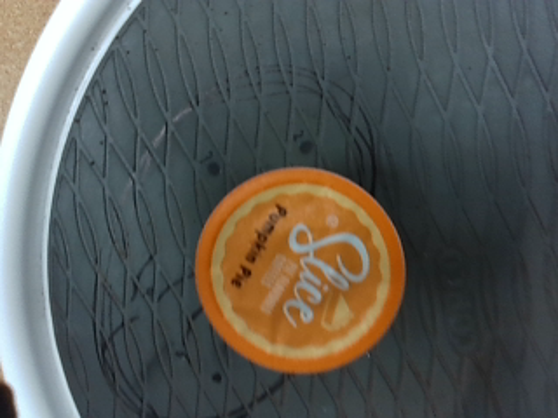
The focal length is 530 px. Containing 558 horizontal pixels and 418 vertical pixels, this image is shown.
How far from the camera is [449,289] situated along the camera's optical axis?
0.566ft

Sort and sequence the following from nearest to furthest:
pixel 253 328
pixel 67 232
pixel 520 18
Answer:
pixel 253 328, pixel 520 18, pixel 67 232

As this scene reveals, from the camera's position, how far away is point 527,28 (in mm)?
156

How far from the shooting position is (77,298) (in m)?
0.182

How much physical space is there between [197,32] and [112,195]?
0.059 meters

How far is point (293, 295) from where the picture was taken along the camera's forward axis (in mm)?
130

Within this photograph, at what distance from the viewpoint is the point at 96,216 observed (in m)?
0.176

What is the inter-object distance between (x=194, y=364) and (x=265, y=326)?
6.3 cm

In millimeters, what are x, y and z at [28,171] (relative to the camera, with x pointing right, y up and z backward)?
(-81, 11, -167)

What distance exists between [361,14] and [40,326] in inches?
5.73

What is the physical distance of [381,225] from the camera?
4.95 inches

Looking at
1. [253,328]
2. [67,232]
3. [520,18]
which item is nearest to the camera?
[253,328]

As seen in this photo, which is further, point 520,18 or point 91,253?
point 91,253

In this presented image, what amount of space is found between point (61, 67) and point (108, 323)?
8.4cm

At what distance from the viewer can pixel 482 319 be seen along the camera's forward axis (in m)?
0.173

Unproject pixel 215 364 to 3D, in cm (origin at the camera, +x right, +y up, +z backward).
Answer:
(-2.5, -5.4, -18.3)

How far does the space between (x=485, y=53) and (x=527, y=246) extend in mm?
61

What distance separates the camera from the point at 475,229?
0.168 meters

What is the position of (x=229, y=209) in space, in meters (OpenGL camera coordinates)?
(-0.014, 0.000, -0.128)

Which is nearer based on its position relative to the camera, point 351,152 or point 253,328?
point 253,328

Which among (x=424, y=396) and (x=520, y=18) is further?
(x=424, y=396)

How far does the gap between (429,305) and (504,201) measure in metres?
0.041

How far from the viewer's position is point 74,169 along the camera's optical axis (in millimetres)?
173
